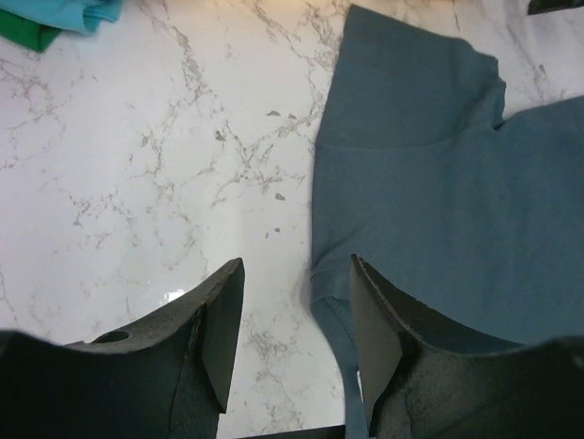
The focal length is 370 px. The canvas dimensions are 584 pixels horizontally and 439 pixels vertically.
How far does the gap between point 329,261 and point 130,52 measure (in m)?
0.296

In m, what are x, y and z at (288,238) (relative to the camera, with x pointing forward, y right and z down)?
(0.362, -0.003, 0.018)

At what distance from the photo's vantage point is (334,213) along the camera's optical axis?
373mm

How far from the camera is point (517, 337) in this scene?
0.375 metres

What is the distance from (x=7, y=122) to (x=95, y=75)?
0.090m

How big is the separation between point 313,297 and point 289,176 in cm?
12.3

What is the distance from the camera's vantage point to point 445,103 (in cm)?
42.5

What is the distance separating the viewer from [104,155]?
353 mm

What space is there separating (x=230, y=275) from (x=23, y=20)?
38.9 cm

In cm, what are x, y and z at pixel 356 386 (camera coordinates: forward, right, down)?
(33.8, 6.0, 15.5)

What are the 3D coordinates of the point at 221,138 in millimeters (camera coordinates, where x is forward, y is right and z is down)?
(374, -72, -82)

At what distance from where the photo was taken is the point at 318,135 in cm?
39.0

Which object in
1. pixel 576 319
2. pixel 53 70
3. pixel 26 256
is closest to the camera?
pixel 26 256

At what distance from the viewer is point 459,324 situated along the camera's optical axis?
0.082m

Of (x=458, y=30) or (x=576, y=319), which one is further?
(x=458, y=30)

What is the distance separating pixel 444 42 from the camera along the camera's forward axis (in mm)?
444

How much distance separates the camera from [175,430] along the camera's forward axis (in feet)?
0.238

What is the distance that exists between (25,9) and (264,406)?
1.382ft

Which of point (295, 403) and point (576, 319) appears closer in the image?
point (295, 403)

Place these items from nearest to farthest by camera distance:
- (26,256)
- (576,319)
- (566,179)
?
1. (26,256)
2. (576,319)
3. (566,179)

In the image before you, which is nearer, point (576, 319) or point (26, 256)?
point (26, 256)

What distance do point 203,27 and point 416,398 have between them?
429 millimetres

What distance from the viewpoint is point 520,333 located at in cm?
37.6
